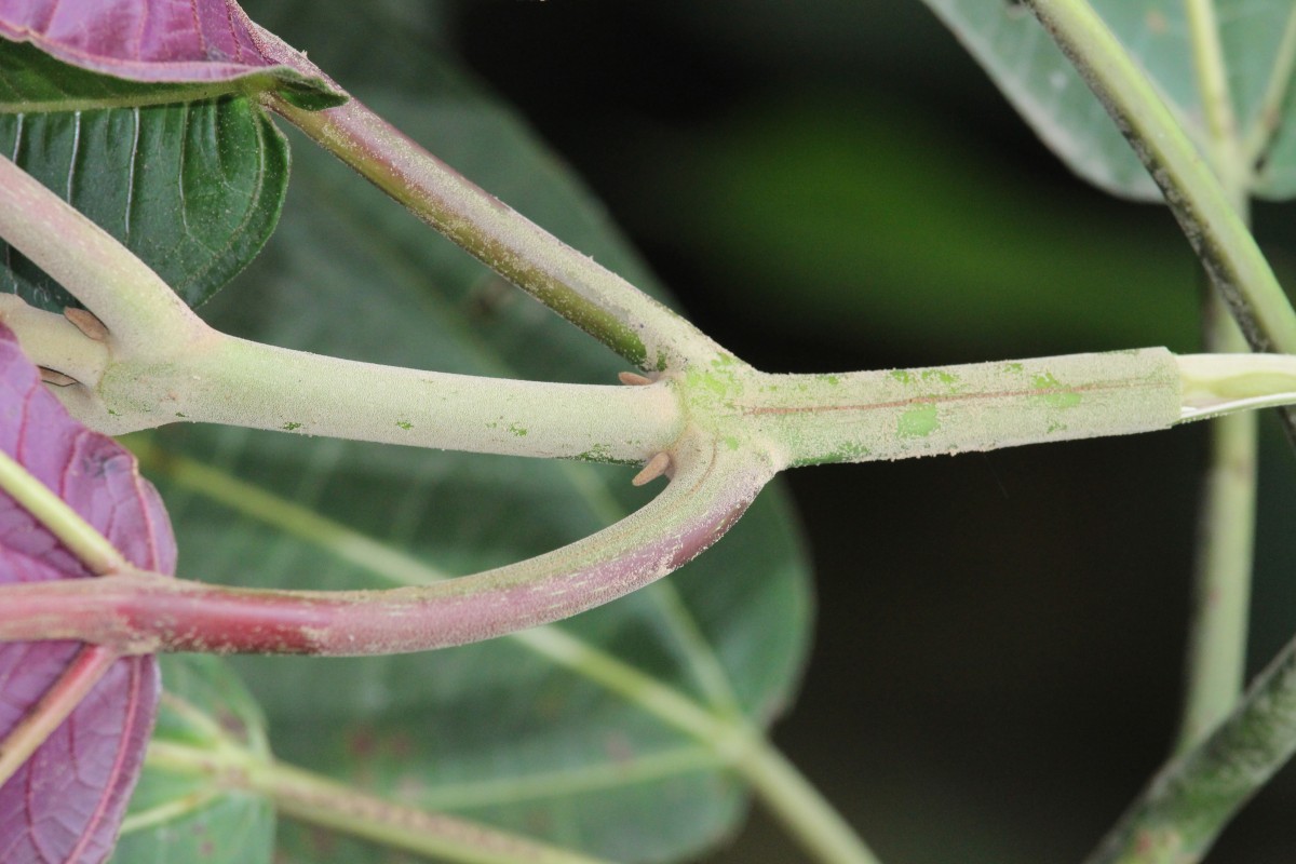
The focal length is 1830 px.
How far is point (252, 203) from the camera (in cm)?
21.1
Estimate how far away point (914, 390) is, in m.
0.198
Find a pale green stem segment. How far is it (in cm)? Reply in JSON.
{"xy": [378, 402], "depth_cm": 18.5}
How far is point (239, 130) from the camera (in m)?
0.208
